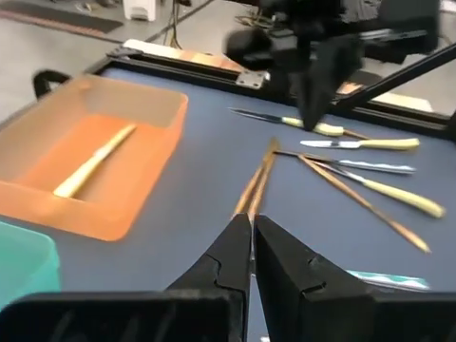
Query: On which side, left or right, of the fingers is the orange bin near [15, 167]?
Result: left
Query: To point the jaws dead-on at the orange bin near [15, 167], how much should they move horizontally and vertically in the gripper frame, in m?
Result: 0.28 metres left / 0.07 metres down
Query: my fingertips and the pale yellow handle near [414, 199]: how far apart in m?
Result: approximately 0.42 metres
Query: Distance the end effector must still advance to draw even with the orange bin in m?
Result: approximately 0.27 metres
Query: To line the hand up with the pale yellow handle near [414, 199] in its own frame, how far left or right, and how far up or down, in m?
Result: 0.26 metres right / 0.13 metres down
